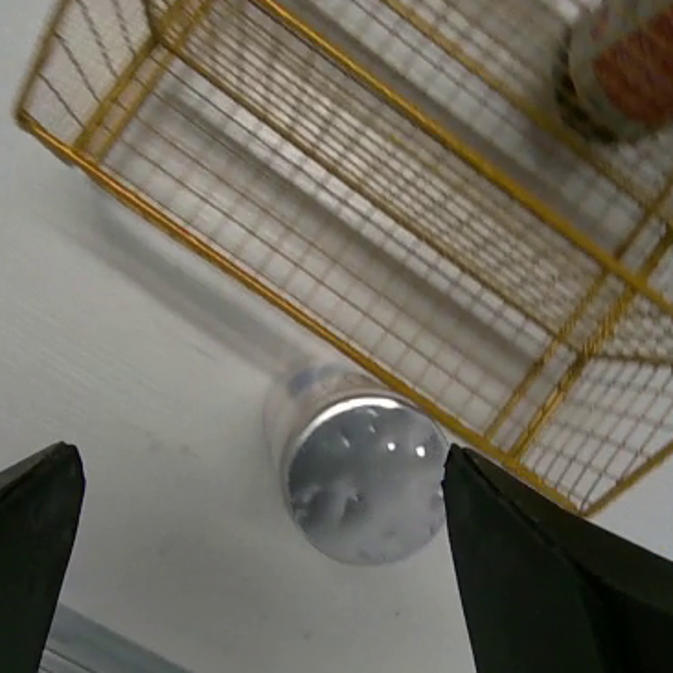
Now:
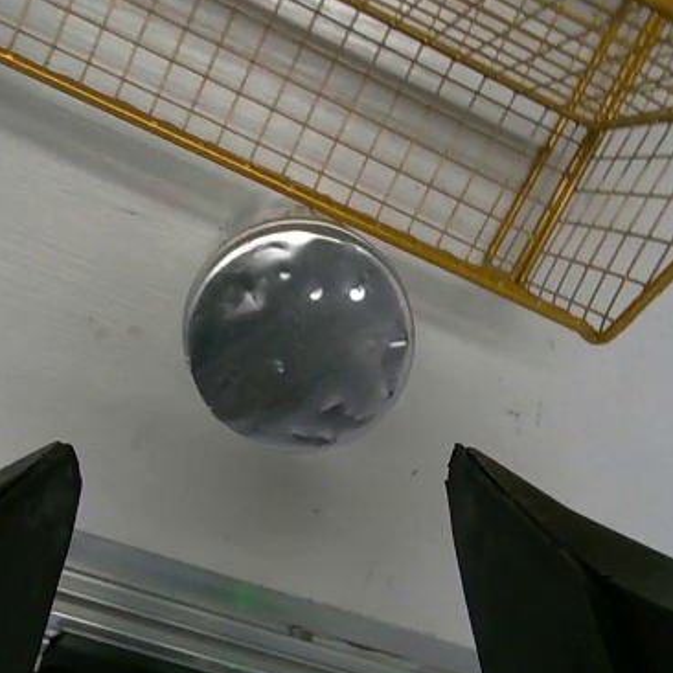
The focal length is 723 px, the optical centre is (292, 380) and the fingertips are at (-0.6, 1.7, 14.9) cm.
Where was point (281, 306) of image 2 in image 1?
[364, 451]
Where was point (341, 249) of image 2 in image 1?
[414, 417]
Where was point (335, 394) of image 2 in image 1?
[392, 523]
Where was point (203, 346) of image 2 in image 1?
[297, 470]
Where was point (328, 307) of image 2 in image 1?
[397, 457]
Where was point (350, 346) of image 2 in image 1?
[409, 489]
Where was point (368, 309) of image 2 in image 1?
[426, 464]
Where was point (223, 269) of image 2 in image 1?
[328, 417]
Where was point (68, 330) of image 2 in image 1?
[127, 438]
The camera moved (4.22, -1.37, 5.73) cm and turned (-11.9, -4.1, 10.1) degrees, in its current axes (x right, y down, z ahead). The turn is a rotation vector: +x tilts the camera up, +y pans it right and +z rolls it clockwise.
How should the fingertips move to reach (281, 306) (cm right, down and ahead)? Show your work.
In image 1: (364, 451)
Lens distortion: small
Corrected for the turn = (364, 451) rotated by (11.9, 4.1, -10.1) degrees = (415, 282)
Shift in x = 415 - 281 = 134 px
Pixels from centre = 415 - 292 = 123 px
Depth = (focal length * move right - pixels from centre * move ahead) / shift = (723 * 4.22 - 123 * 5.73) / 134 = (3051.06 - 704.79) / 134 = 2346.27 / 134 = 17.5 cm
Right of the camera = (x - centre x) * depth / focal length = (281 - 292) * 17.5 / 723 = -0.3 cm
Down from the camera = (y - centre y) * depth / focal length = (306 - 380) * 17.5 / 723 = -1.8 cm
Offset = (right, down, depth) - fingertips = (-0.3, -1.8, 17.5) - (-0.6, 1.7, 14.9) = (0.3, -3.5, 2.6) cm
Between the fingers? no
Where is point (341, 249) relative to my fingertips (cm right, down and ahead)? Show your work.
In image 1: (414, 417)
Lens distortion: small
Corrected for the turn = (414, 417) rotated by (11.9, 4.1, -10.1) degrees = (461, 239)
Shift in x = 461 - 341 = 120 px
Pixels from centre = 461 - 292 = 169 px
Depth = (focal length * move right - pixels from centre * move ahead) / shift = (723 * 4.22 - 169 * 5.73) / 120 = (3051.06 - 968.37) / 120 = 2082.69 / 120 = 17.4 cm
Right of the camera = (x - centre x) * depth / focal length = (341 - 292) * 17.4 / 723 = 1.2 cm
Down from the camera = (y - centre y) * depth / focal length = (249 - 380) * 17.4 / 723 = -3.2 cm
Offset = (right, down, depth) - fingertips = (1.2, -3.2, 17.4) - (-0.6, 1.7, 14.9) = (1.8, -4.9, 2.5) cm
Between the fingers? no
